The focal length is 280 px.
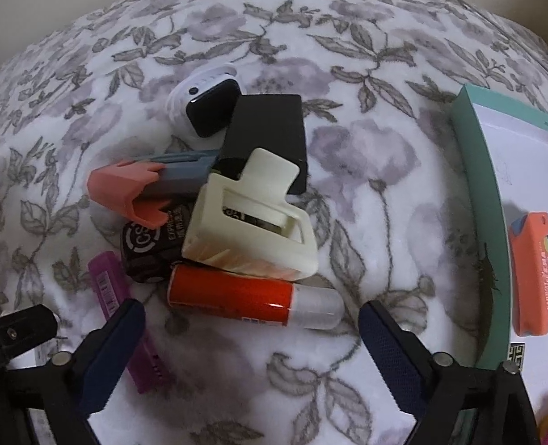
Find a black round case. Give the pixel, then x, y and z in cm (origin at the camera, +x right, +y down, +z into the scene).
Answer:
(149, 247), at (-5.6, 1.1, 11.4)

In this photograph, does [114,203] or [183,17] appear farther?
[183,17]

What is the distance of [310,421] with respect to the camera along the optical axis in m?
0.10

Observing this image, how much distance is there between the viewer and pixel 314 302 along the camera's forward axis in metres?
0.11

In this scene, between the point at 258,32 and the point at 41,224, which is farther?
the point at 258,32

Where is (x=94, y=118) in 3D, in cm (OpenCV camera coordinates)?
(-15.1, -9.1, 18.7)

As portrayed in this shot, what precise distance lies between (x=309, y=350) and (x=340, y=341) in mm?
15

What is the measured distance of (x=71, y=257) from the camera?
142 millimetres

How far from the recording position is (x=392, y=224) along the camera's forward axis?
13.6cm

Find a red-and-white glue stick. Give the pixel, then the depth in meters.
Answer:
(254, 301), 0.107 meters

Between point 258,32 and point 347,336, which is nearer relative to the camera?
point 347,336

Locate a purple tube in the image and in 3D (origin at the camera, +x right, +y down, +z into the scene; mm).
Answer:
(111, 287), at (-85, 35, 123)

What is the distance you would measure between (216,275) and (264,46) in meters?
0.19

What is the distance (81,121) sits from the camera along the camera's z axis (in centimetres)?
18.8

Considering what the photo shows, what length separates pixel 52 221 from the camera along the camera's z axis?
0.15m

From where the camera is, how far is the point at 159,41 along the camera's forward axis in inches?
8.53

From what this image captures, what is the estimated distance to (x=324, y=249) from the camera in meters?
0.14

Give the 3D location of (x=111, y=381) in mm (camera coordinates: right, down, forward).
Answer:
(-52, 53, 67)

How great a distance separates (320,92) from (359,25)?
11.2 centimetres

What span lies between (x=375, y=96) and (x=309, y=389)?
0.18 metres
